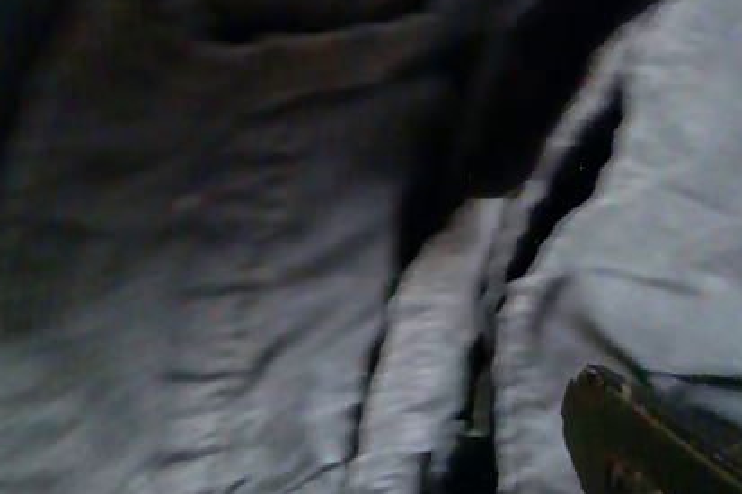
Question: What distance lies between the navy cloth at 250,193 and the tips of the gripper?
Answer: 3.5 cm

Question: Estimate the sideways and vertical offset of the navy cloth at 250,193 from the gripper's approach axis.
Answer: left by 0.7 cm and up by 2.7 cm

